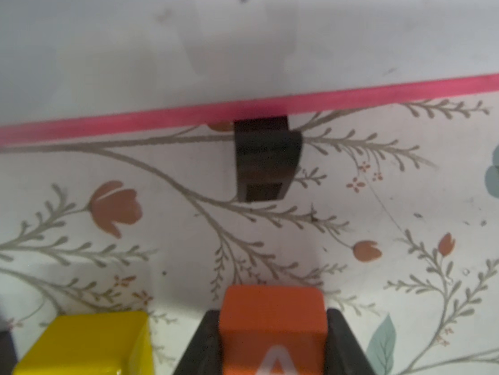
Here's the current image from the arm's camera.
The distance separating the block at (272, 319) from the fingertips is 1.3 centimeters.
